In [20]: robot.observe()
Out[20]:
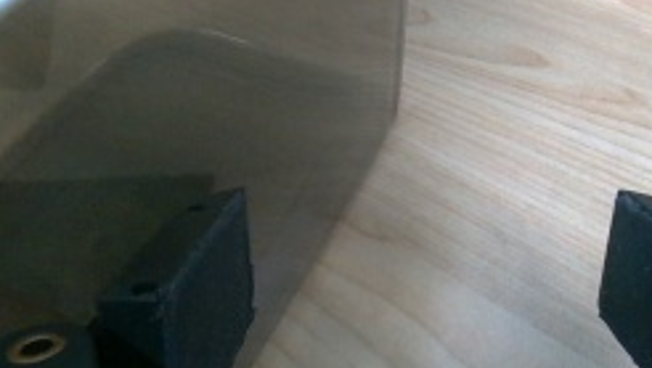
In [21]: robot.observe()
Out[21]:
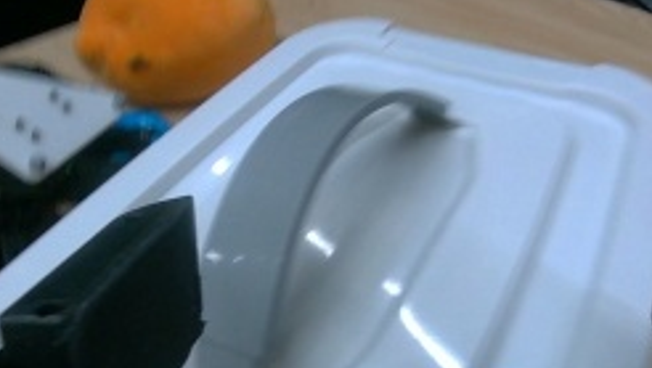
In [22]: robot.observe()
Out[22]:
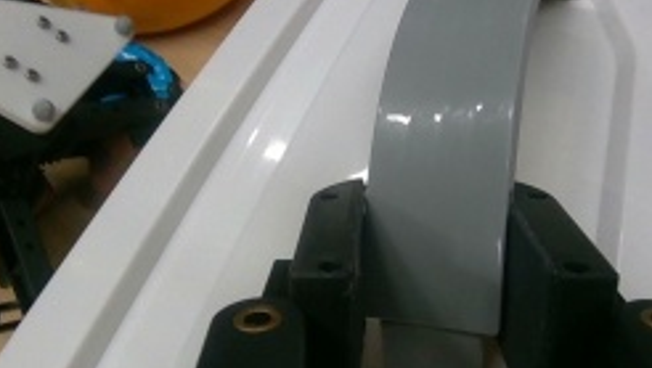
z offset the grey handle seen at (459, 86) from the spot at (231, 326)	2.6 centimetres
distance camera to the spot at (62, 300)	11.7 centimetres
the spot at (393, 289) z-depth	9.4 centimetres
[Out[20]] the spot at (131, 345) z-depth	6.8 centimetres
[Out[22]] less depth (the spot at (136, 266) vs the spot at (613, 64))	the spot at (136, 266)
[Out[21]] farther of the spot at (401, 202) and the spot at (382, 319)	the spot at (401, 202)
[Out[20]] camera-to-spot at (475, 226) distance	16.7 centimetres
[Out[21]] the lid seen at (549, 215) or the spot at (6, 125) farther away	the spot at (6, 125)
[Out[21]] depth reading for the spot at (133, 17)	41.9 centimetres
